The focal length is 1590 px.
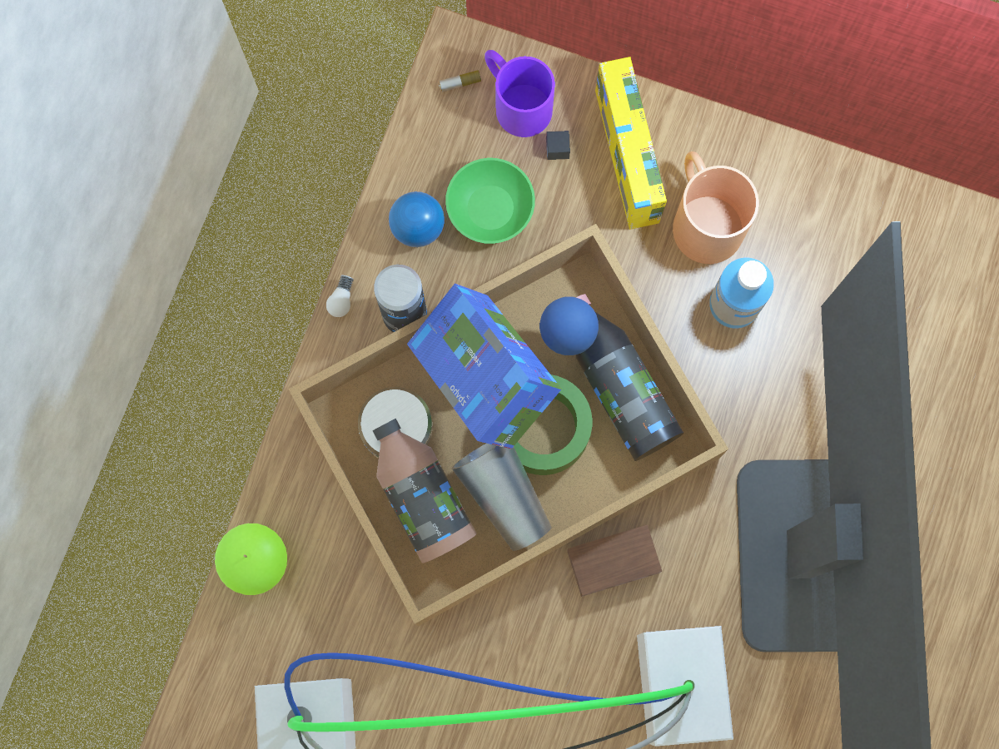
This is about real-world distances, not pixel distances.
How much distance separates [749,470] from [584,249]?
322mm

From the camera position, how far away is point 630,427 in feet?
5.92

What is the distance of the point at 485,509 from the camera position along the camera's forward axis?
177.3 cm

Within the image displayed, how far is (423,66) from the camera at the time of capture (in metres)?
1.95

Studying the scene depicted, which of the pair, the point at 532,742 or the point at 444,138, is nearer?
the point at 532,742

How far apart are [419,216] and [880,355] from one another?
1.965ft

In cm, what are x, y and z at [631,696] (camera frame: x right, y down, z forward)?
(13.2, 32.1, 159.0)

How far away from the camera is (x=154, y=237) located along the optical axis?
91.73 inches

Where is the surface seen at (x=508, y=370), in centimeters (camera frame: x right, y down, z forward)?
(0.9, -0.4, 169.6)

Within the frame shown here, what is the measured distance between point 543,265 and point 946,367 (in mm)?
492

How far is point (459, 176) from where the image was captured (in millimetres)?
1897

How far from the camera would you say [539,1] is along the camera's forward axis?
7.035ft

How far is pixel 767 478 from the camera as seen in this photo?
184.5cm

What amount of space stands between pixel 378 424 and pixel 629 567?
1.082 feet

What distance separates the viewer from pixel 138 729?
94.41 inches

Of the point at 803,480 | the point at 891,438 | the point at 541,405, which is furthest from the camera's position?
the point at 803,480

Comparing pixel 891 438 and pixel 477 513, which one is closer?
pixel 891 438
